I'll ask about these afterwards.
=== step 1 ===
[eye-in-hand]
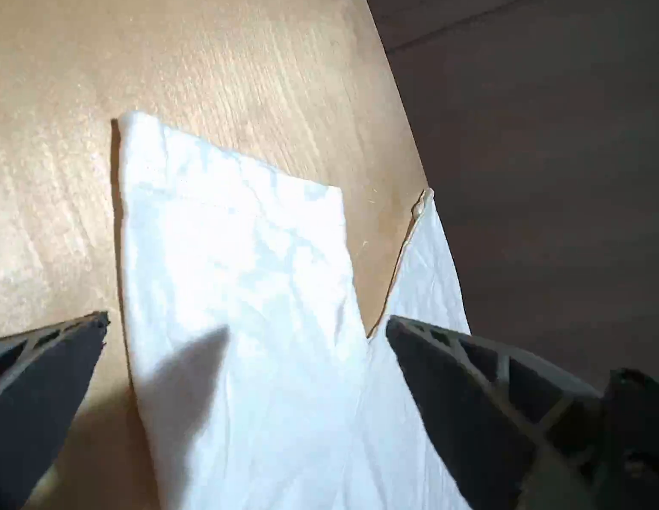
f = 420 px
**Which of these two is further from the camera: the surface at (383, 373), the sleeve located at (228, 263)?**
The surface at (383, 373).

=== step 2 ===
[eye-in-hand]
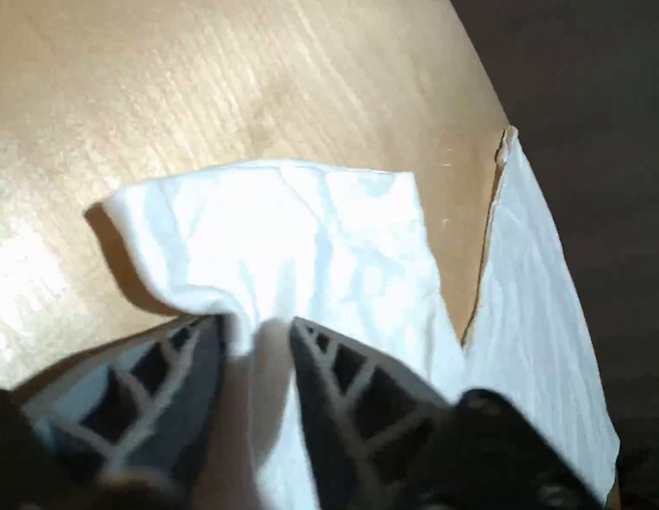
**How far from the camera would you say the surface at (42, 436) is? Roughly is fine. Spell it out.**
Sixty-two millimetres.

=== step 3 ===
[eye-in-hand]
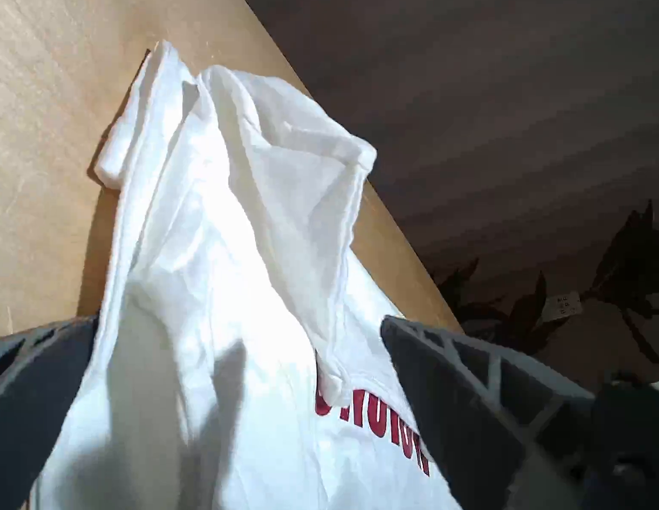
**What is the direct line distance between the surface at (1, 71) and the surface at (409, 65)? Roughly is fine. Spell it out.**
Nine hundred sixty-nine millimetres.

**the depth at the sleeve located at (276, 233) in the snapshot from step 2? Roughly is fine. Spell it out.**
One hundred forty-two millimetres.

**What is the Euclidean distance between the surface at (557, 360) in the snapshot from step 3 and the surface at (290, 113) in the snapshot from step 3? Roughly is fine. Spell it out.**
One thousand four hundred ninety-nine millimetres.

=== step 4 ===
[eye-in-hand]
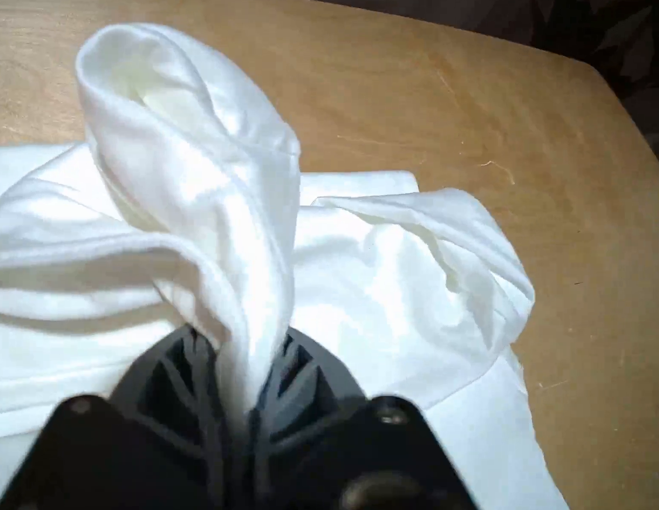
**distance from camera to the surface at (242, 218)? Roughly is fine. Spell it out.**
One hundred sixteen millimetres.

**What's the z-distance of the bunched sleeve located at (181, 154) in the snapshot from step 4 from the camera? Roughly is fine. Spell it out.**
One hundred sixteen millimetres.

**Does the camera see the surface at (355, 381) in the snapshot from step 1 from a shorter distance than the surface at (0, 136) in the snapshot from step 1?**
Nope.

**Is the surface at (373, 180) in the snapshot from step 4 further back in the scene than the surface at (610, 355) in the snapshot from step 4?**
Nope.

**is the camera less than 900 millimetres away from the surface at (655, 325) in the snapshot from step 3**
Nope.

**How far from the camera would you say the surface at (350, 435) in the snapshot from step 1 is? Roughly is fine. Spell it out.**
Two hundred thirty-nine millimetres.

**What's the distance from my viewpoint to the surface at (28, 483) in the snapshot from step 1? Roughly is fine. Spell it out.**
Sixty-six millimetres.

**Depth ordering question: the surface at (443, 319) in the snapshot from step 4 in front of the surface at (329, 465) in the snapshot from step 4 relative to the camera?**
Nope.

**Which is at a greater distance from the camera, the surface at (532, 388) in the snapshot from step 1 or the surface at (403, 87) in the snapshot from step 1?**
The surface at (403, 87) in the snapshot from step 1.

